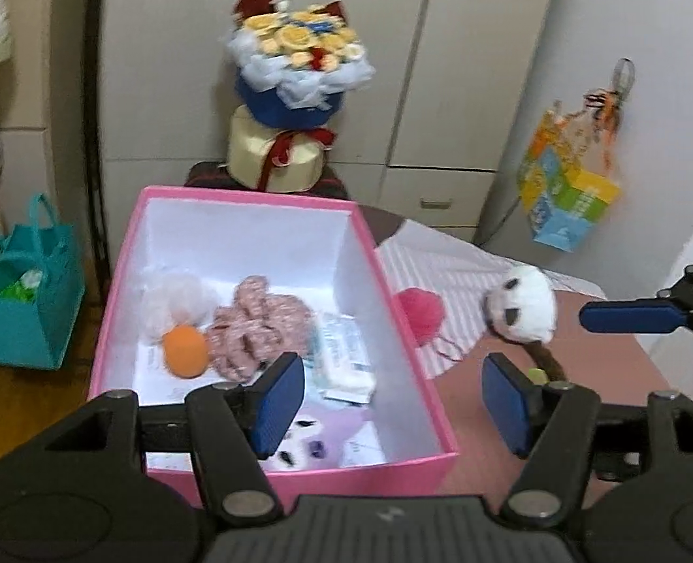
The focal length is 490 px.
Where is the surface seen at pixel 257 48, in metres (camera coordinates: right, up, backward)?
(-0.151, 0.374, -0.720)

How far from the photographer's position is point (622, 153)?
2.880ft

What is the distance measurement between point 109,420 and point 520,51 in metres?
1.288

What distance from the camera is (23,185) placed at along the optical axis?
106.4cm

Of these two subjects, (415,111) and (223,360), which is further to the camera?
(415,111)

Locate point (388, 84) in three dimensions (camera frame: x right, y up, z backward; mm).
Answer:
(94, 462, -1079)

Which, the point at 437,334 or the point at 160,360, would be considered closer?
the point at 160,360

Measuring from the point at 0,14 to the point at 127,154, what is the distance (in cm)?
45.4

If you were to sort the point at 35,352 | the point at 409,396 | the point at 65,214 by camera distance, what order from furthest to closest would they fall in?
the point at 65,214
the point at 35,352
the point at 409,396

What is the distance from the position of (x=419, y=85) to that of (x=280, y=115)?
453 millimetres

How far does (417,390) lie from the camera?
313 millimetres

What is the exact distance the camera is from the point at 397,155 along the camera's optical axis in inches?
47.65

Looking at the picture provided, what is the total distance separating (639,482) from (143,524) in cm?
7.1

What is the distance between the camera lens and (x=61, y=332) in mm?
939

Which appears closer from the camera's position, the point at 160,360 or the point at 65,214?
the point at 160,360

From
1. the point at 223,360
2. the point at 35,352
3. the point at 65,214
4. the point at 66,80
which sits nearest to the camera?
the point at 223,360

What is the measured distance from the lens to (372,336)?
1.318 ft

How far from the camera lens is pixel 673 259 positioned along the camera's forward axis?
0.756 metres

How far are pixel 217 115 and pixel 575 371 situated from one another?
2.898 feet

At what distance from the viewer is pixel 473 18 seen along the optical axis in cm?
101.8

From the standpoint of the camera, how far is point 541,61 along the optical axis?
114.7cm

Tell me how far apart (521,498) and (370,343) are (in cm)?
34.4

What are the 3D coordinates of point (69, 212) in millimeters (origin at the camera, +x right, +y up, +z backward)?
(-782, 179, -1203)
